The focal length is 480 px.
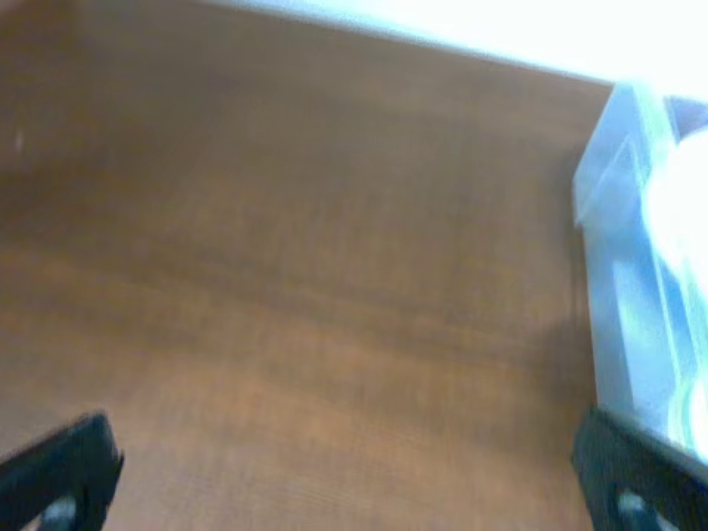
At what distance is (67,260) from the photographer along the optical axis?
353mm

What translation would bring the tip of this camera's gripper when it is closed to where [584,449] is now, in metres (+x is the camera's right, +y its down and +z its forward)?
(0.046, 0.002, -0.003)

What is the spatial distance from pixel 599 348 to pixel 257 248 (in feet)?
0.866

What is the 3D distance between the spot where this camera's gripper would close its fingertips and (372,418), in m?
0.215

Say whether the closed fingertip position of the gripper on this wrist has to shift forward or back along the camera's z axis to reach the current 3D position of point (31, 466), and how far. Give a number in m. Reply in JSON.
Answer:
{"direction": "back", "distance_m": 0.025}

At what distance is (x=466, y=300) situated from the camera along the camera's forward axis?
36.1 cm

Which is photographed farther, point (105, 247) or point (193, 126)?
point (193, 126)

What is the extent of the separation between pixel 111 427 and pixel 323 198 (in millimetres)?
233

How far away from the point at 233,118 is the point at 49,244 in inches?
7.93

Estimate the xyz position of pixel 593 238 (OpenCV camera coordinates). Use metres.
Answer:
(0.193, -0.022, 0.386)

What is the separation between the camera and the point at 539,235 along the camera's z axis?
0.406m

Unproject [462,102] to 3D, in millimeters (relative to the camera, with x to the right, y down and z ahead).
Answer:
(116, -175, 514)

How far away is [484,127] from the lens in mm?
490

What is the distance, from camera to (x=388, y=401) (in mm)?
308

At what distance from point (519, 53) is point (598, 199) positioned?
0.280 meters

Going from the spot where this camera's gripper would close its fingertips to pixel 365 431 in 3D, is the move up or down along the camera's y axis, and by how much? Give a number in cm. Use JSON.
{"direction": "down", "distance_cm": 6.8}

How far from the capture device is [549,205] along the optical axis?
430 mm

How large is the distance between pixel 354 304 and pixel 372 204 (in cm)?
10.3

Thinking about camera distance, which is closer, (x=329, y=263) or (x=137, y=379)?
(x=137, y=379)

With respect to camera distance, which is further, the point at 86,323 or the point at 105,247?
the point at 105,247

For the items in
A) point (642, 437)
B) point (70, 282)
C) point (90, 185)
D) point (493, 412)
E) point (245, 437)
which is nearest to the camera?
point (642, 437)

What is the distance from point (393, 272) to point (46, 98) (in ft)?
1.259

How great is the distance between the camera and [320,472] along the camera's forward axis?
10.98 inches

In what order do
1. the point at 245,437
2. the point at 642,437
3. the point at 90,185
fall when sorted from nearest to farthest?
the point at 642,437 → the point at 245,437 → the point at 90,185

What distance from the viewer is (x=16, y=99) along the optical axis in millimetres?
459

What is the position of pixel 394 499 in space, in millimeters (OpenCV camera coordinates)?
(23, 134, 274)

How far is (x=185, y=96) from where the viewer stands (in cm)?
48.2
